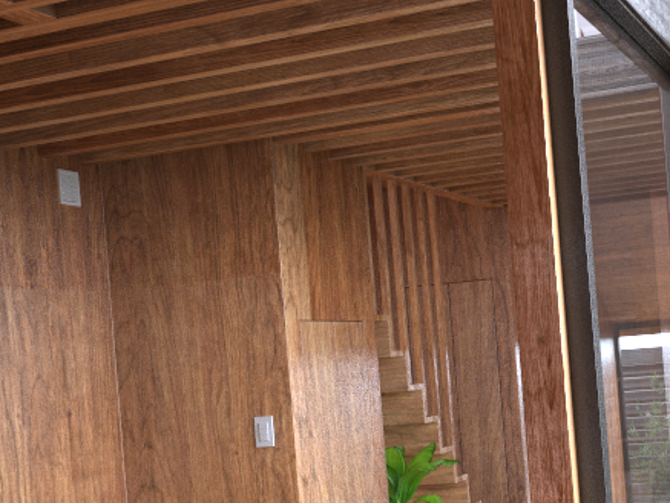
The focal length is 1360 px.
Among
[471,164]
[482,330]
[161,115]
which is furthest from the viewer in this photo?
[482,330]

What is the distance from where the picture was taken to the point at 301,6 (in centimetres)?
388

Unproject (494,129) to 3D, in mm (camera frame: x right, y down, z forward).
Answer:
(683, -517, 5887)

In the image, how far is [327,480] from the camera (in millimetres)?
5780

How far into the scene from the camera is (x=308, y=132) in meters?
5.60

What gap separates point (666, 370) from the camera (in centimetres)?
424

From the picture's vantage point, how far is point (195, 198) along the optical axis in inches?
227

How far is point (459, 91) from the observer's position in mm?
4921

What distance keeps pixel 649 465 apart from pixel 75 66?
2069mm

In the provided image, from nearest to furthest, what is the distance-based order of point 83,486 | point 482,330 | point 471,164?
point 83,486
point 471,164
point 482,330

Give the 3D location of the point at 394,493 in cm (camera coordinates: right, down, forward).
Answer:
(30, 121, 675)

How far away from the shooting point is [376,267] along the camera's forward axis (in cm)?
884

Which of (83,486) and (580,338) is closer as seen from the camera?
(580,338)

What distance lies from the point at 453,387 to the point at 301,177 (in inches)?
129

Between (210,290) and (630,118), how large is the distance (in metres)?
2.24

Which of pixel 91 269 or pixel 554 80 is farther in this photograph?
pixel 91 269

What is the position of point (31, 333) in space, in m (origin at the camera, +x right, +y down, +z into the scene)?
(-1.20, 0.33, 5.37)

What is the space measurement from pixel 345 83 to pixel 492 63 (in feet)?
1.72

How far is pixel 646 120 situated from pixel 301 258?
1.91 meters

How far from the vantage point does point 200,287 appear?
226 inches

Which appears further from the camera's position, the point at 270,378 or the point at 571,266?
the point at 270,378

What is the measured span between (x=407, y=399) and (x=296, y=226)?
160 centimetres

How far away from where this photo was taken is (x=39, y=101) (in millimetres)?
4560
